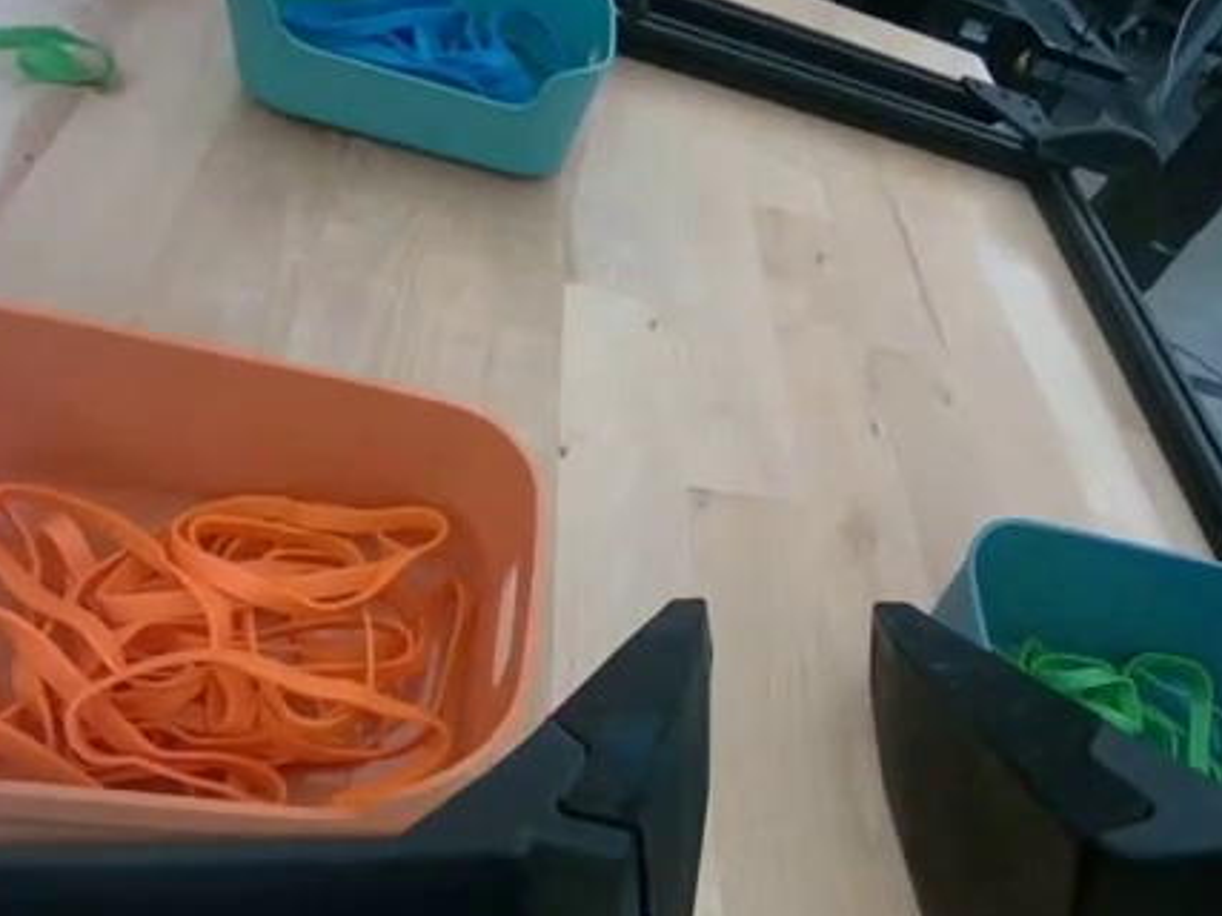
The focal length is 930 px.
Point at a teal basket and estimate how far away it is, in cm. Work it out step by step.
Position in the image: (327, 90)
Endpoints: (238, 71), (605, 71)
Size in pixels = 605 - 238 = 367 px
Physical size: about 14.4 cm
Distance = focal length * physical size / size in pixels = 930 * 14.4 / 367 = 36.5 cm
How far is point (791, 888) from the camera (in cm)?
25.2
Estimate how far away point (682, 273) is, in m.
0.41
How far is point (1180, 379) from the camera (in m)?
0.47
